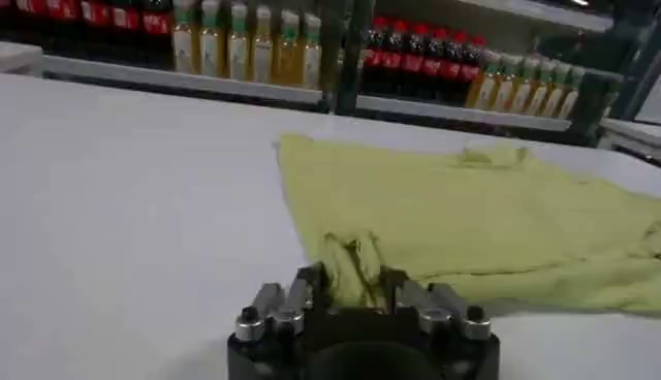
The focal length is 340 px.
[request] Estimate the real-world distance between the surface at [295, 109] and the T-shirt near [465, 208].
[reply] ~957 mm.
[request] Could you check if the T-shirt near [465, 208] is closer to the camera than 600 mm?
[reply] Yes.
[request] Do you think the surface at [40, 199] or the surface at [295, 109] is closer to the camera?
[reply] The surface at [40, 199].
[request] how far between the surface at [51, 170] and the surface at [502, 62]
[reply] ~1285 mm.
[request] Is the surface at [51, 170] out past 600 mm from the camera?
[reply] No.
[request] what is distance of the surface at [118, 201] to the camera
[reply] ~267 mm.
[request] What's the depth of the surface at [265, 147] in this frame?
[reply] ~415 mm.
